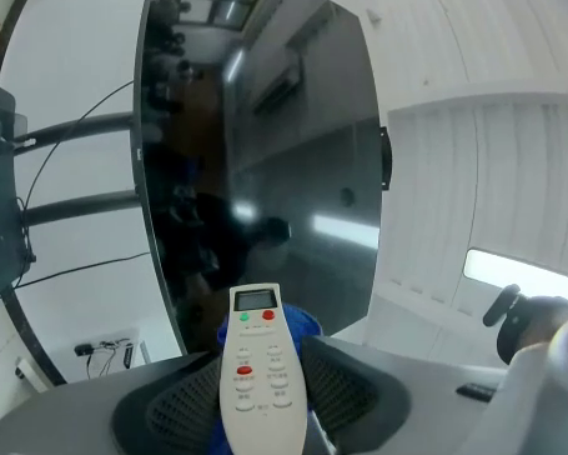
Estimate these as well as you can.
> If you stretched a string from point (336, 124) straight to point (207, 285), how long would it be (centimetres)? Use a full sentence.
Point (336, 124) and point (207, 285) are 55.1 centimetres apart.
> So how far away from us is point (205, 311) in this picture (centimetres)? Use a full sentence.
In this image, the depth of point (205, 311) is roughly 39.1 centimetres.
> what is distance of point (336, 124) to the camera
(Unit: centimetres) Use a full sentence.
Looking through the camera, point (336, 124) is about 51.2 centimetres away.
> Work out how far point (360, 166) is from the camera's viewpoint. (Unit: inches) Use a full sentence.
The camera sees point (360, 166) at a depth of 22.9 inches.
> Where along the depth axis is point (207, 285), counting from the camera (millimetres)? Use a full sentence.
In this image, the depth of point (207, 285) is roughly 390 millimetres.
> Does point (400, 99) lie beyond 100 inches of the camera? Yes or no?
No.
